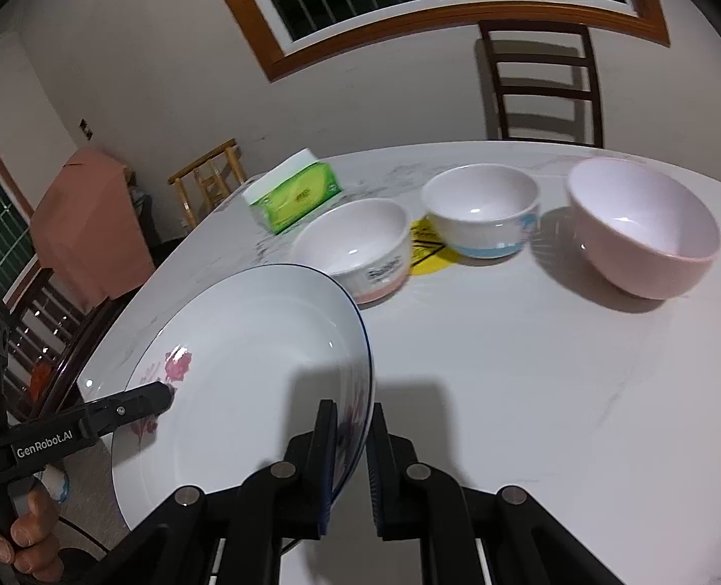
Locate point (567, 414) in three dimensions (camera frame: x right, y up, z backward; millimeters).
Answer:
(137, -75, -161)

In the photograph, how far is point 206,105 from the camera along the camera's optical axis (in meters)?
1.225

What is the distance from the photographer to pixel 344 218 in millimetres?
320

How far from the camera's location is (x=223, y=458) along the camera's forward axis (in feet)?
0.435

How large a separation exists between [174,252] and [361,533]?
702mm

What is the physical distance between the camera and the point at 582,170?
0.212 metres

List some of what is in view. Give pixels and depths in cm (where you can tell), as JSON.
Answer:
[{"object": "yellow sticker", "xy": [428, 252], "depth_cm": 31.9}, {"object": "dark chair", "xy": [542, 77]}, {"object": "white bowl", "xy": [354, 245], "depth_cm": 32.9}, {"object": "pink bowl", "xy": [644, 224]}]

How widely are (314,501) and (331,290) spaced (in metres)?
0.102

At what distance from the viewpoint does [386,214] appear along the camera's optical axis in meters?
0.302

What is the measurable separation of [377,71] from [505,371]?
3.676 ft

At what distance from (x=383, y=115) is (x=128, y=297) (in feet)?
6.709

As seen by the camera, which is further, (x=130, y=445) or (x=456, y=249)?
(x=456, y=249)

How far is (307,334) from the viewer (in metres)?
0.161

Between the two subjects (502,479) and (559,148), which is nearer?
(502,479)

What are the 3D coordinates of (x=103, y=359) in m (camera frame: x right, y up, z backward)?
(-0.493, -0.113, -0.439)

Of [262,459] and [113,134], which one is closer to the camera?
[262,459]

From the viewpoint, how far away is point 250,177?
149.9cm

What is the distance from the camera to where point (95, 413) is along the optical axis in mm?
104
